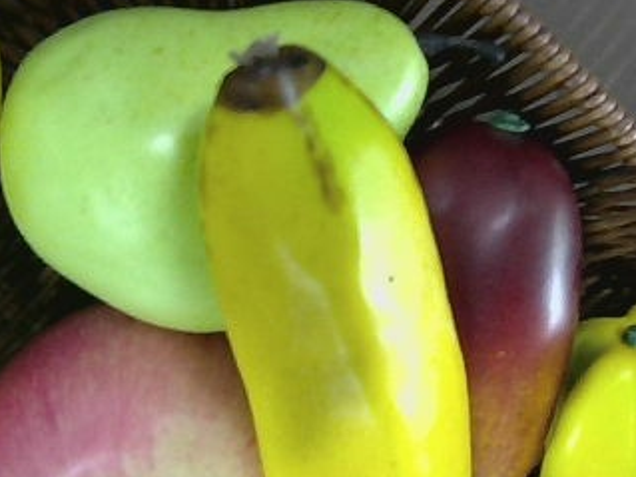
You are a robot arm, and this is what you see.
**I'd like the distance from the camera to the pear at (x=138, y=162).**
6.8 in

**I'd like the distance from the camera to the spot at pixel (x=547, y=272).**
8.1 in

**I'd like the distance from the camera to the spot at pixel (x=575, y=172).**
8.9 in

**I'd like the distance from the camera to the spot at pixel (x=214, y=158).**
5.8 in

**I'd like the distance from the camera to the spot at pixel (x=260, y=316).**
6.3 in

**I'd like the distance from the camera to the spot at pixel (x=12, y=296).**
9.9 in

